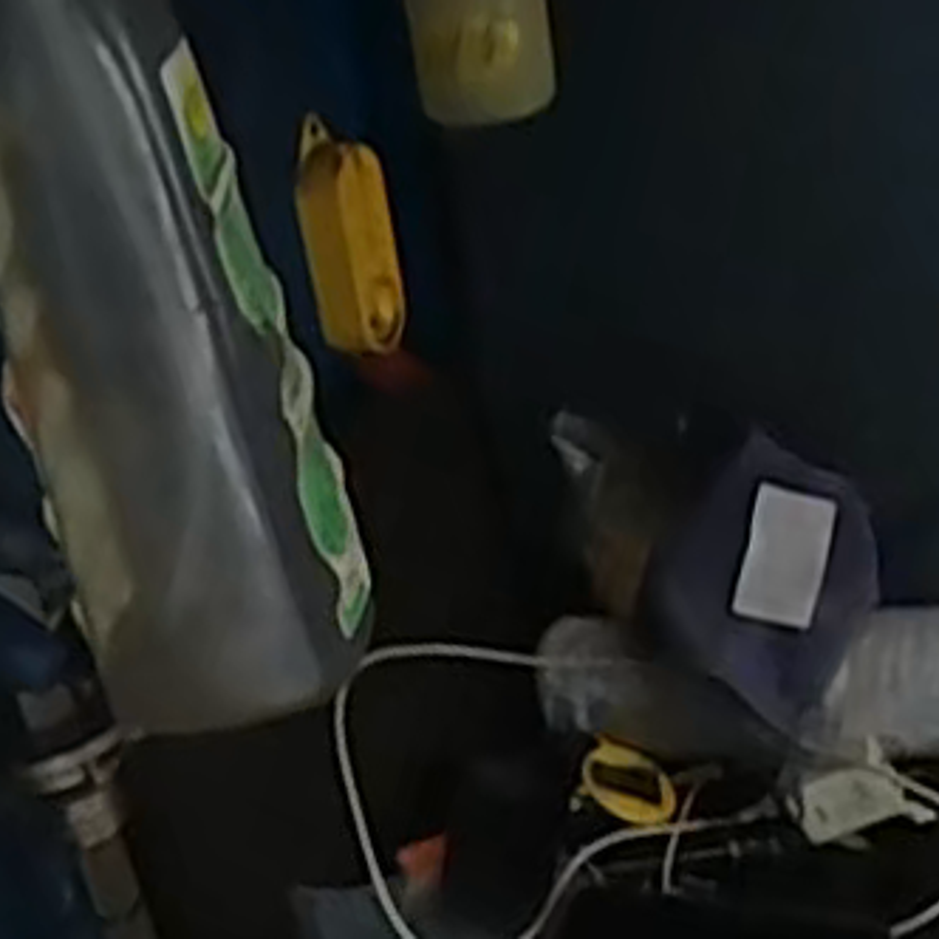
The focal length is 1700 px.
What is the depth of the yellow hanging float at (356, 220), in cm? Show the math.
Edge pixels: (318, 115), (359, 354)
Physical size ≈ 12.4 cm
Size in the image = √((359 - 318)² + (354 - 115)²) = 242 px
Distance = focal length × physical size / size in the image = 1700 × 12.4 / 242 = 87.1 cm
